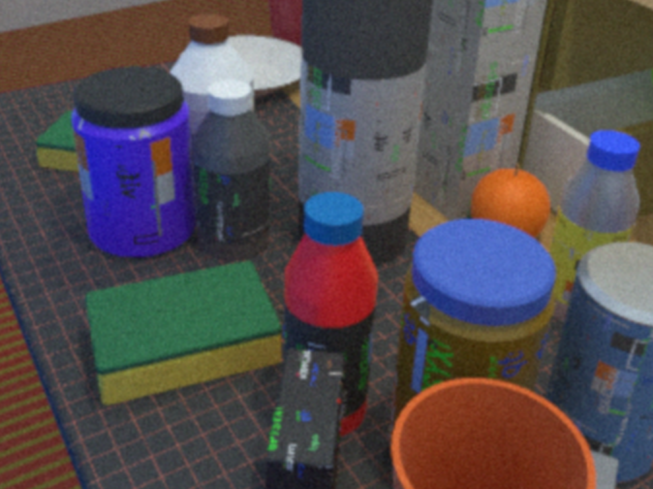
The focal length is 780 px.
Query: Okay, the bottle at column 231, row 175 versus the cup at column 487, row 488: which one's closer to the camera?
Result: The cup
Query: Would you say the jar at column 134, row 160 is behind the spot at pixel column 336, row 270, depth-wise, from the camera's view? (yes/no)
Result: Yes
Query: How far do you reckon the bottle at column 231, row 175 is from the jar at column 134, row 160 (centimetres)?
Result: 6.7 centimeters
